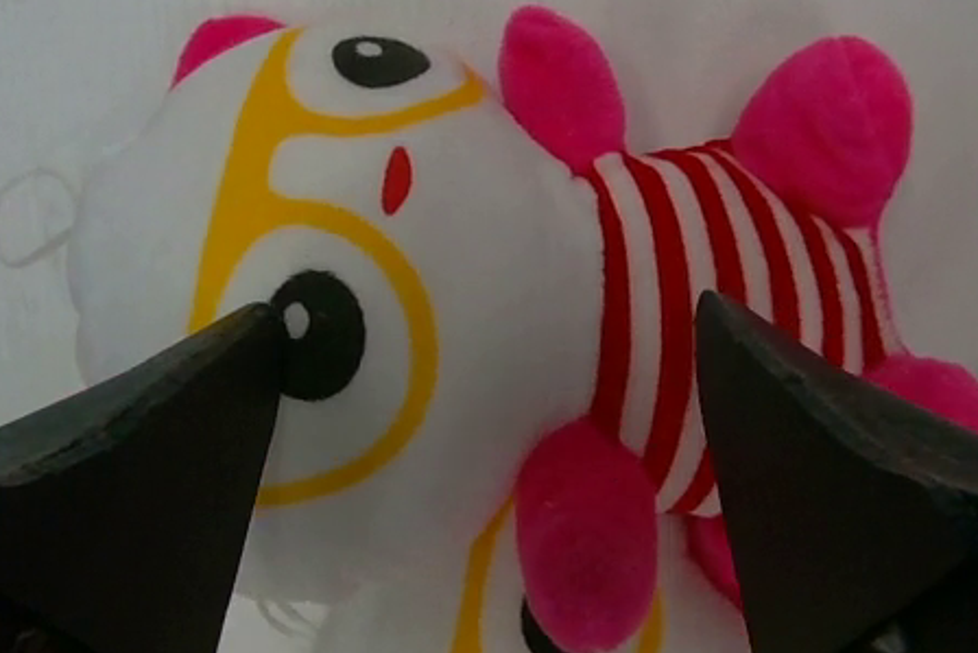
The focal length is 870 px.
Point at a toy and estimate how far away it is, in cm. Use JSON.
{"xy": [481, 274], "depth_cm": 16.3}
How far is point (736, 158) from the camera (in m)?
0.206
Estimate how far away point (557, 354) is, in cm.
16.7
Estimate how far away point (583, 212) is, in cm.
17.8
